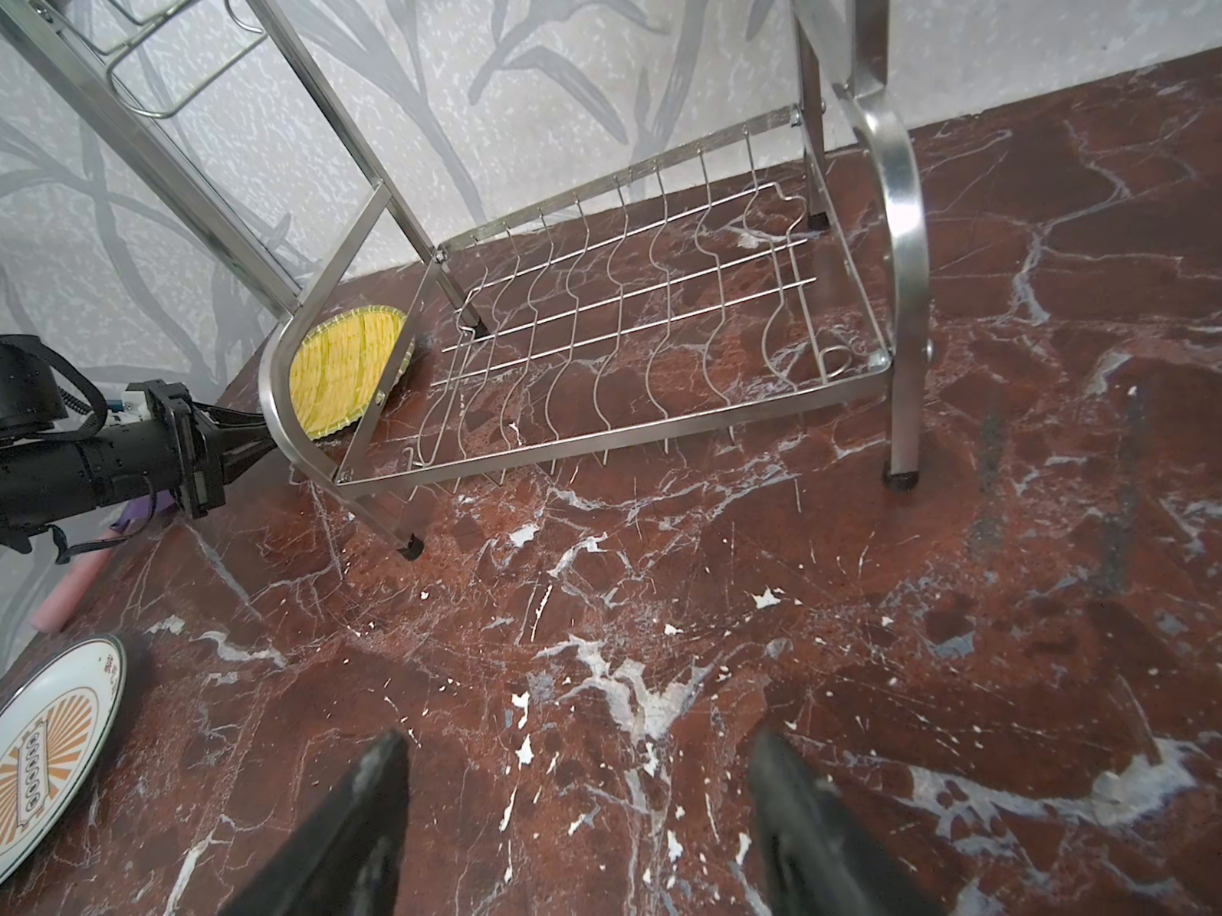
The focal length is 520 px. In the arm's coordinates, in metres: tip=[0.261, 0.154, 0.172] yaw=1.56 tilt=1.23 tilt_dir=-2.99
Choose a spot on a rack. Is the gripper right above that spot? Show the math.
Rack: at (676, 313)
Where the gripper would land: (734, 861)
Error right in the picture ≈ 0.025 m, ignoring height (the point only appears left of the landing spot because of the viewpoint)
Error up in the picture ≈ 0.332 m
Picture right, in the arm's axes = (cos(yaw), sin(yaw)) = (cos(1.56), sin(1.56)) = (0.011, 1.000)
Picture up, in the arm's axes = (-sin(yaw), cos(yaw)) = (-1.000, 0.011)
Move = error right · picture right + error up · picture up = 0.025 · (0.011, 1.000) + 0.332 · (-1.000, 0.011) = (-0.332, 0.029) m
New position = tip + move = (0.261, 0.154) + (-0.332, 0.029) = (-0.071, 0.183) m
Length of the move = √((-0.332)² + 0.029²) = 0.333 m
Lined up (within 0.02 m)? 0.333 ≥ 0.02, so no
